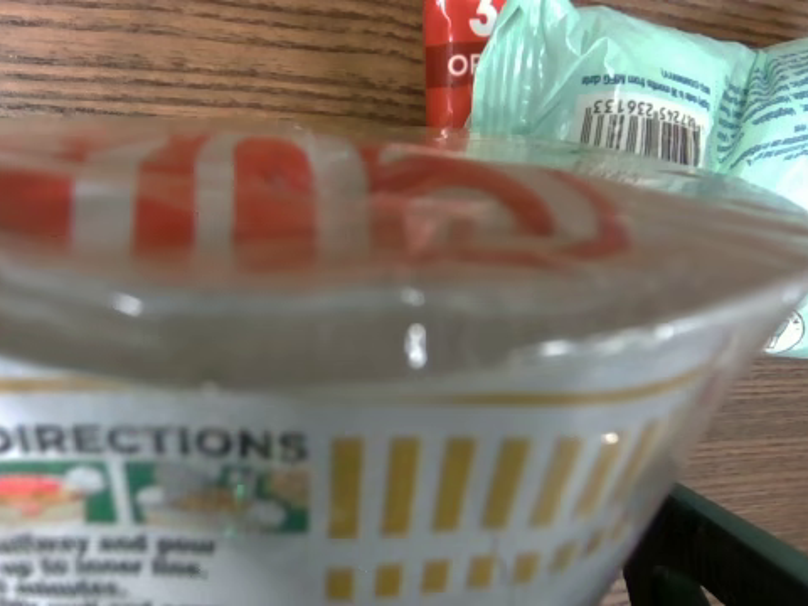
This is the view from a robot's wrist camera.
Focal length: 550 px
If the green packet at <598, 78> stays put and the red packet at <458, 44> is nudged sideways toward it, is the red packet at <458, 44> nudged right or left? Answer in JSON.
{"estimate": "right"}
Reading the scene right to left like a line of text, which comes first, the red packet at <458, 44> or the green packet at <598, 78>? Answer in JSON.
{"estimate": "the green packet"}
